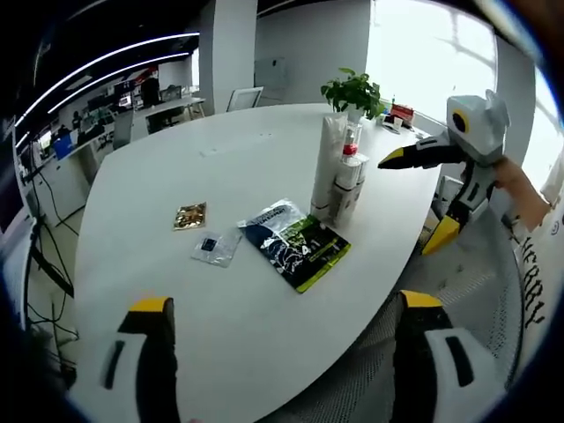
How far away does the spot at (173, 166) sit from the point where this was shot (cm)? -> ~46.9 cm
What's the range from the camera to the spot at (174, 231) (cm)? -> ~29.0 cm
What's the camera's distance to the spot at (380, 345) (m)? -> ~0.170 m
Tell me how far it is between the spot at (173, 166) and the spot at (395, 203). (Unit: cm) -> ~60.9 cm
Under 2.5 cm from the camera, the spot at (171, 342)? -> no
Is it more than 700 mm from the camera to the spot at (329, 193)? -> no
